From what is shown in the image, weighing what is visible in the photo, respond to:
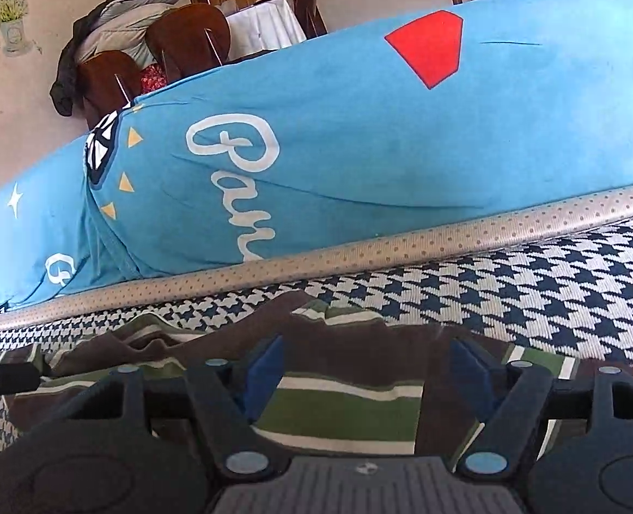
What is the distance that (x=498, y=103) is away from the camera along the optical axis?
0.262 m

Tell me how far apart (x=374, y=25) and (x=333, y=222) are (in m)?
0.166

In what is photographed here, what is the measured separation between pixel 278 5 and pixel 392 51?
1.679 m

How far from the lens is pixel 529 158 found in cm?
26.7

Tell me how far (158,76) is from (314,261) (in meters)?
1.582

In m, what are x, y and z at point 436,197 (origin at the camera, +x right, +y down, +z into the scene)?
(0.090, -0.045, 0.296)

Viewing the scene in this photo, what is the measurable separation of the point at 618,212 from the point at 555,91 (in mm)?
103

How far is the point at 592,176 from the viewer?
0.836ft

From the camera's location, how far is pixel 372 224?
316 millimetres

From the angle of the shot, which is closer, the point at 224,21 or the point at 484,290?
the point at 484,290

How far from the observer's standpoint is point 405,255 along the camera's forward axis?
11.35 inches

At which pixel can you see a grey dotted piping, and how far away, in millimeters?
(417, 246), 288 millimeters

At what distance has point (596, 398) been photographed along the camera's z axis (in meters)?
0.064

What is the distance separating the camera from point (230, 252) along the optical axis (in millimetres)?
361

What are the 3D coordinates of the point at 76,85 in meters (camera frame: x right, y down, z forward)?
(-1.050, -0.711, 1.404)

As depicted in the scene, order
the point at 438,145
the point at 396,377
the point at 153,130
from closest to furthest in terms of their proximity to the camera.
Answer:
the point at 396,377
the point at 438,145
the point at 153,130

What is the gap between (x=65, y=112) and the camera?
4.895 feet
